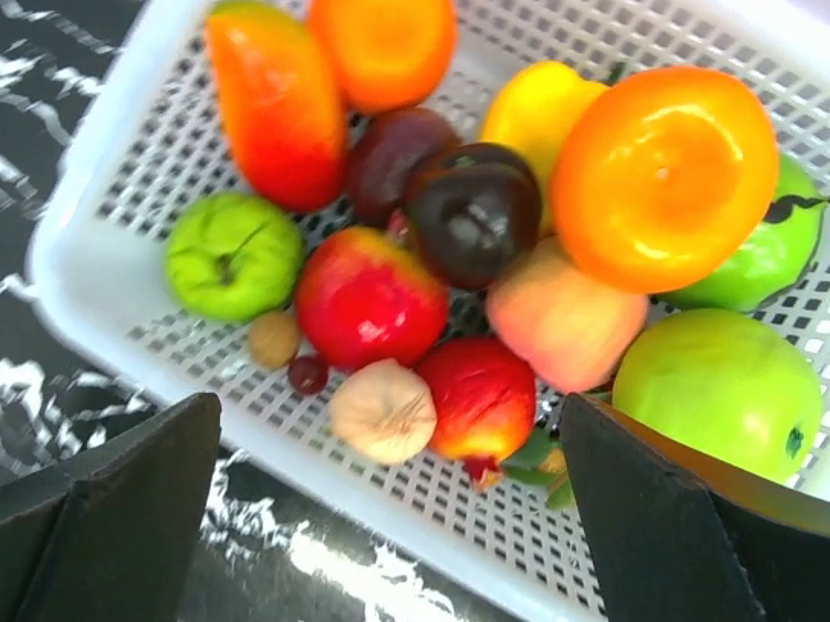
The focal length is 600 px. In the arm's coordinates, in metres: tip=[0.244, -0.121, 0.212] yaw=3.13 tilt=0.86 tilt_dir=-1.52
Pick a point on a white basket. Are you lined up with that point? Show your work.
White basket: at (147, 153)
Spot straight below the gripper: (412, 373)
Offset right in the picture ≈ -0.119 m
Offset up in the picture ≈ 0.100 m
Picture right, in the arm's axes = (cos(yaw), sin(yaw)) = (cos(3.13), sin(3.13)) = (-1.000, 0.012)
Picture up, in the arm's axes = (-sin(yaw), cos(yaw)) = (-0.012, -1.000)
Move = offset right × picture right + offset up × picture up = -0.119 × (-1.000, 0.012) + 0.100 × (-0.012, -1.000) = (0.118, -0.101) m
Goal = tip + move = (0.244, -0.121) + (0.118, -0.101) = (0.362, -0.222) m
Length of the move = √(0.118² + (-0.101)²) = 0.155 m
Lined up (within 0.02 m)? 0.155 ≥ 0.02, so no
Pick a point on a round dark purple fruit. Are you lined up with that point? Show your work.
Round dark purple fruit: at (401, 138)
Spot straight below the gripper: (412, 373)
Offset right in the picture ≈ -0.006 m
Offset up in the picture ≈ 0.112 m
Picture right, in the arm's axes = (cos(yaw), sin(yaw)) = (cos(3.13), sin(3.13)) = (-1.000, 0.012)
Picture up, in the arm's axes = (-sin(yaw), cos(yaw)) = (-0.012, -1.000)
Move = offset right × picture right + offset up × picture up = -0.006 × (-1.000, 0.012) + 0.112 × (-0.012, -1.000) = (0.005, -0.112) m
Goal = tip + move = (0.244, -0.121) + (0.005, -0.112) = (0.249, -0.233) m
Length of the move = √(0.005² + (-0.112)²) = 0.112 m
Lined up (within 0.02 m)? 0.112 ≥ 0.02, so no
